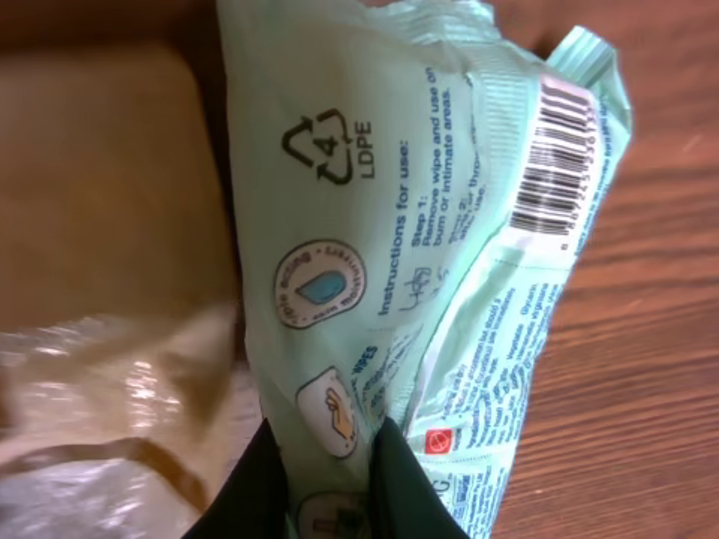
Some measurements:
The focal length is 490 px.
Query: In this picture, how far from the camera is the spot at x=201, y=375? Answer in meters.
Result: approximately 0.11 meters
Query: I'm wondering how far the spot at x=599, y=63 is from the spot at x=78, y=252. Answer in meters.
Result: approximately 0.11 meters
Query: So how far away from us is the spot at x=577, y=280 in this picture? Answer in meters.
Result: approximately 0.13 meters
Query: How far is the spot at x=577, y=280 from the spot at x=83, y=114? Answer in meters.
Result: approximately 0.12 meters
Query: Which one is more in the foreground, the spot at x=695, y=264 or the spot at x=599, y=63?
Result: the spot at x=599, y=63
